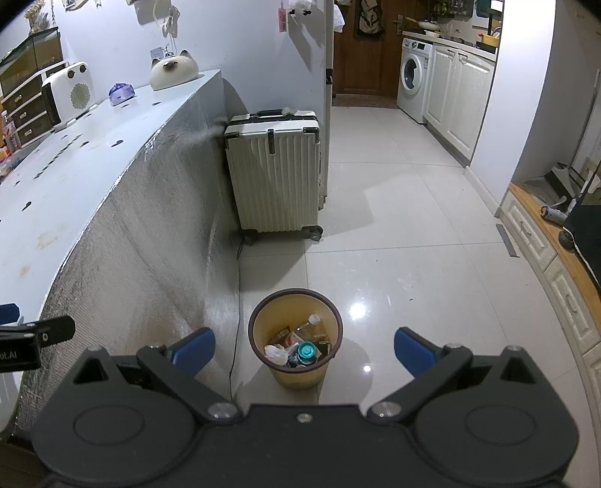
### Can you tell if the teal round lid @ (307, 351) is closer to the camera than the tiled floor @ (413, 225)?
Yes.

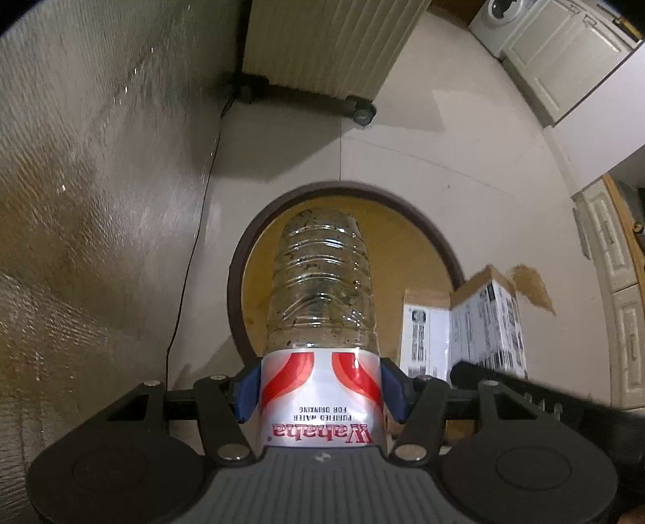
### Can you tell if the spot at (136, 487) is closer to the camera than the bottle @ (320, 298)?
Yes.

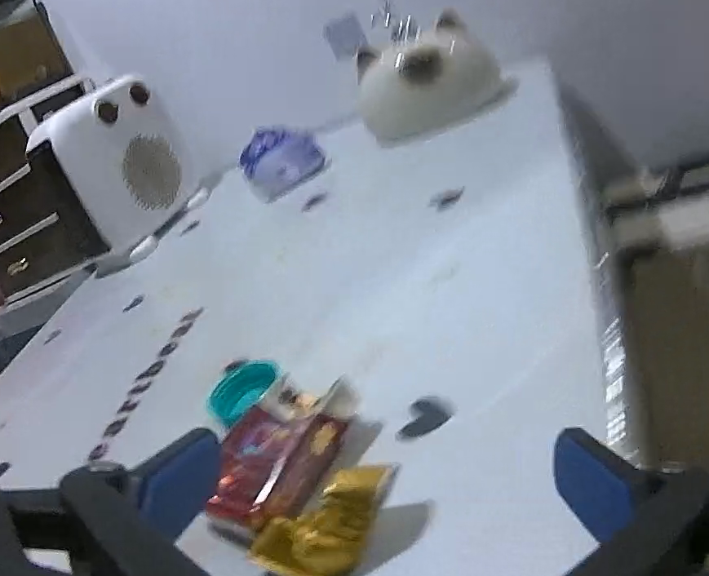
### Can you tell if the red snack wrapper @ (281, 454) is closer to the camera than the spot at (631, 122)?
Yes.

